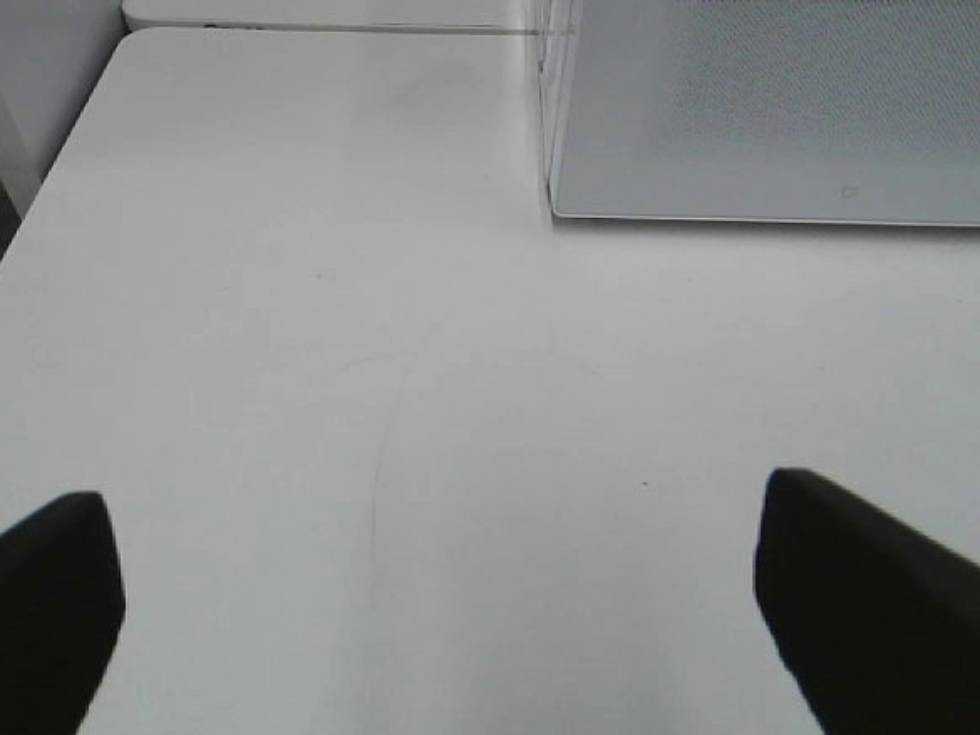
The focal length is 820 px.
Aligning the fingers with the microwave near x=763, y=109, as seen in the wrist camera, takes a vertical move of 4.0 centimetres up.
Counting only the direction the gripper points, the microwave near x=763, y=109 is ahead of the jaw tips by 39.2 centimetres.
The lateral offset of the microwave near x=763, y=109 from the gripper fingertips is 18.9 centimetres right.
